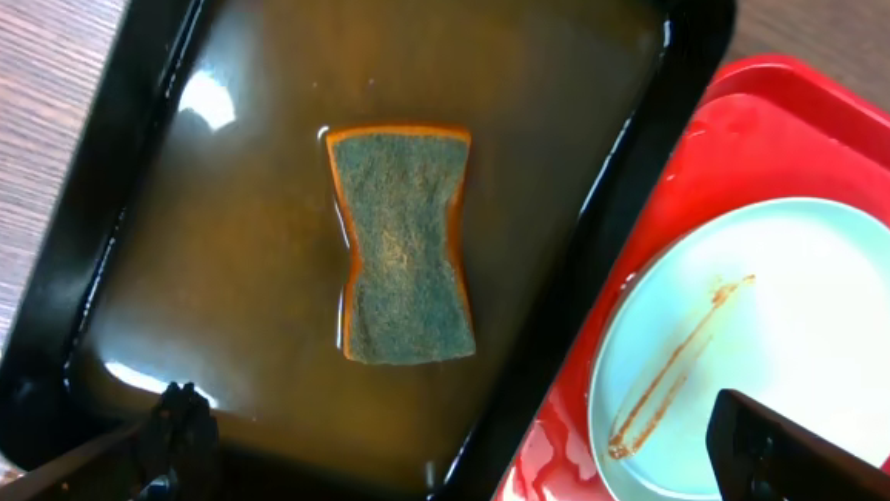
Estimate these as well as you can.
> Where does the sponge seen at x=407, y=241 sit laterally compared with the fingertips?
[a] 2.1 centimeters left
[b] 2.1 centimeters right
[a]
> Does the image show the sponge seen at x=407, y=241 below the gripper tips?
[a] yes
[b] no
[b]
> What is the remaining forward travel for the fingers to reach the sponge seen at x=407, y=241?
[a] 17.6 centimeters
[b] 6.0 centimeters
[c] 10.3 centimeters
[c]
